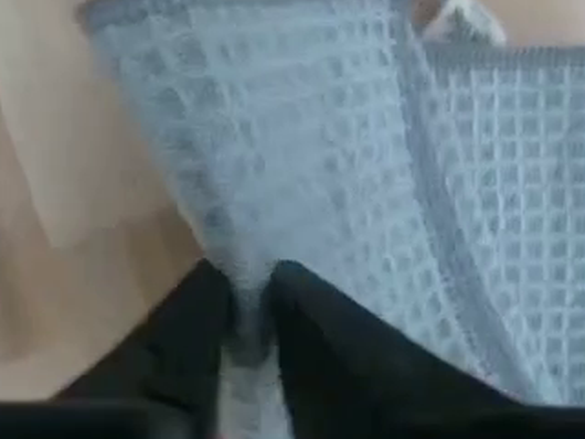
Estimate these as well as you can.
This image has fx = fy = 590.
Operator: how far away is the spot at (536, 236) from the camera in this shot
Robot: About 17.2 cm.
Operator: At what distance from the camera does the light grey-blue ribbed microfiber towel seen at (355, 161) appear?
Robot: About 13.8 cm.
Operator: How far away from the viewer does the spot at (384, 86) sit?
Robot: About 14.8 cm.
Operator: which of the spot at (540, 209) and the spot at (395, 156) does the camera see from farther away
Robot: The spot at (540, 209).
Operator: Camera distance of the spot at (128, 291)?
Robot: About 17.0 cm.
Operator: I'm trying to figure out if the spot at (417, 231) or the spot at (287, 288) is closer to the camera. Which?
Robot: The spot at (287, 288).
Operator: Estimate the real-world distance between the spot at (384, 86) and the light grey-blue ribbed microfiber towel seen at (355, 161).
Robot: About 2.3 cm.
